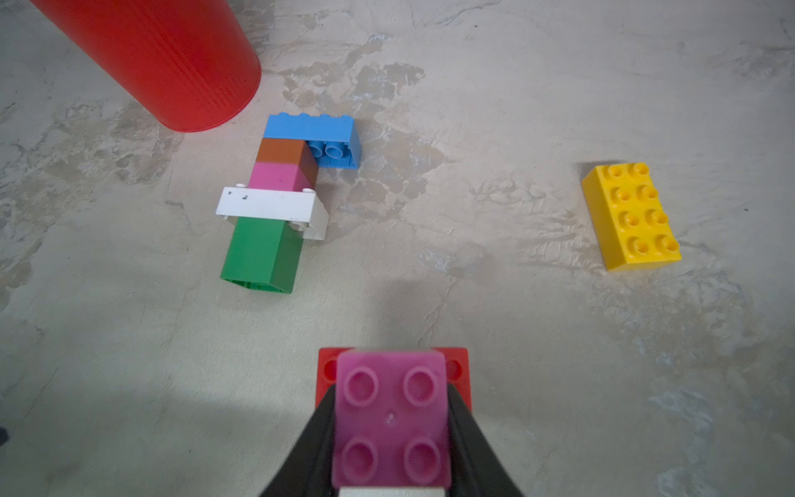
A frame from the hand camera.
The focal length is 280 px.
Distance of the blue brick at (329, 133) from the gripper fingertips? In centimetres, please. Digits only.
16.8
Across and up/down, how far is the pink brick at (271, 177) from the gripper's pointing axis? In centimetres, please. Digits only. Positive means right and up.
[-8.4, 4.2]
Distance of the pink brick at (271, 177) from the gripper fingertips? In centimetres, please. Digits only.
15.7
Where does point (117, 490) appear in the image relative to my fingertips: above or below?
below
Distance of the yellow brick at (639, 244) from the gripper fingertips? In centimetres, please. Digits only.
17.5
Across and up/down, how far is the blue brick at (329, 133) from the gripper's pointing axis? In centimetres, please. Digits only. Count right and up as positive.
[-4.6, 6.6]
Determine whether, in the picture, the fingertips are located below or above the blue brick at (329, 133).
below
